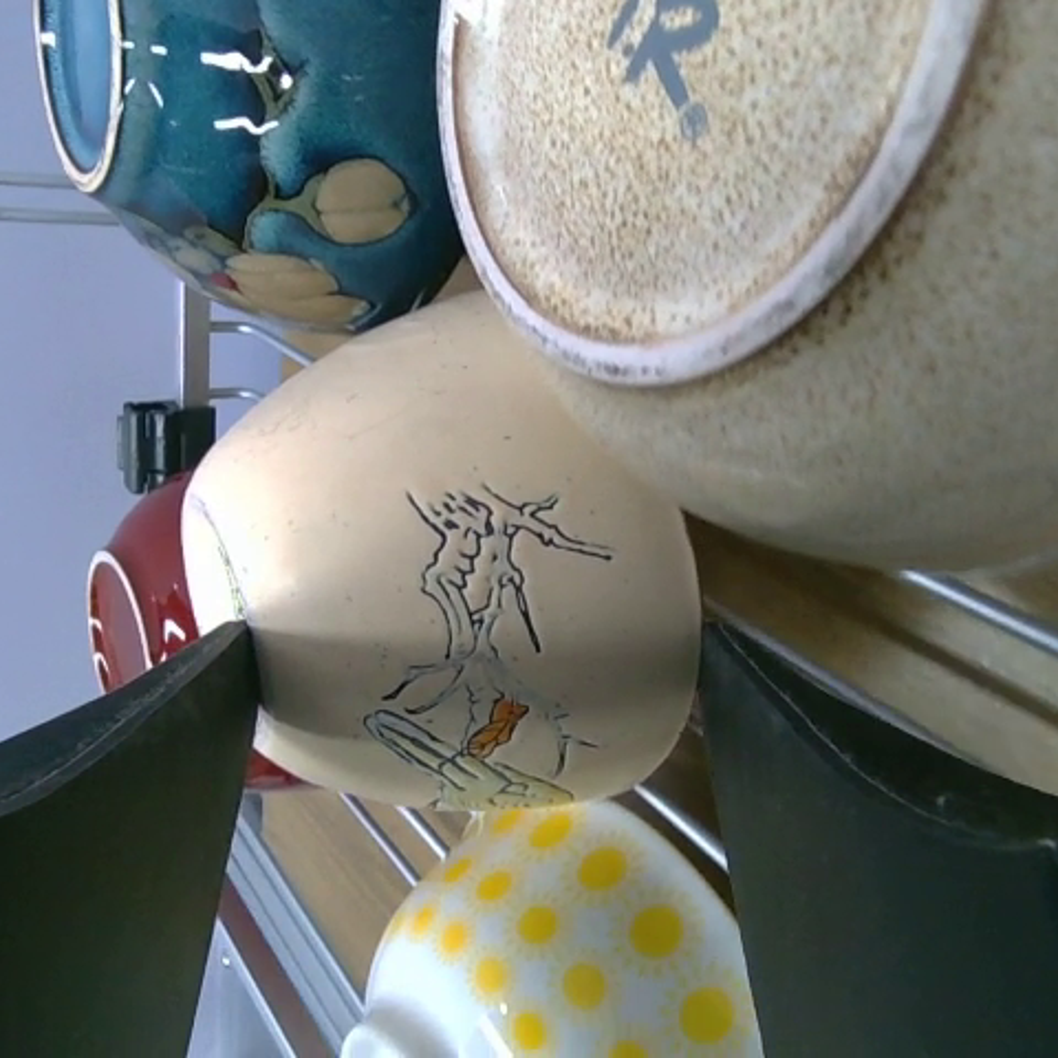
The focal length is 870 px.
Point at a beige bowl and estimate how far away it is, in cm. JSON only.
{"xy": [463, 594], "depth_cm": 13.2}
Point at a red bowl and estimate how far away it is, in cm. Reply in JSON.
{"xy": [137, 594], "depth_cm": 23.2}
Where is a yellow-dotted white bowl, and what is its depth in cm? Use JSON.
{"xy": [567, 935], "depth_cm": 16.2}
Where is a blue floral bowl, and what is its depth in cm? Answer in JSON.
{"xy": [254, 133], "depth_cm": 16.5}
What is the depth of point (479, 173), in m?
0.093
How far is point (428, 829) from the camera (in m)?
0.348
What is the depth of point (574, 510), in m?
0.135
